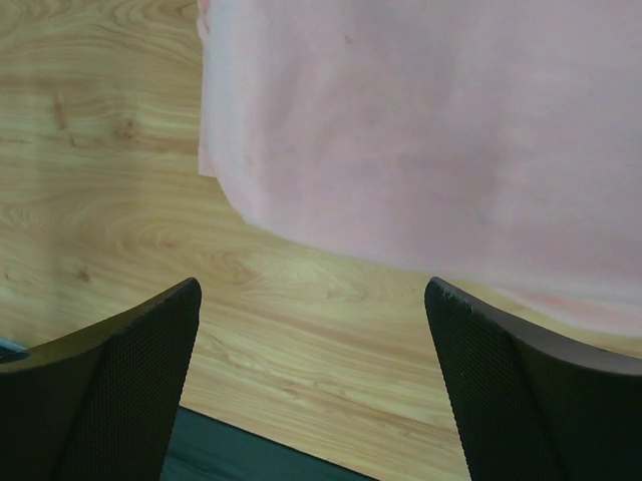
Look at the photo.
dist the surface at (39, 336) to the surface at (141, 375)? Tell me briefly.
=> Best guess: 473 millimetres.
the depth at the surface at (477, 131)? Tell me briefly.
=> The camera is 238 millimetres from the surface at (477, 131).
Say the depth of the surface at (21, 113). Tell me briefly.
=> It's roughly 403 millimetres from the lens.
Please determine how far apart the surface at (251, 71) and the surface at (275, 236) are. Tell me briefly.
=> Straight line: 128 millimetres.
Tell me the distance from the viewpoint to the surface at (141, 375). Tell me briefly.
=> The depth is 99 millimetres.
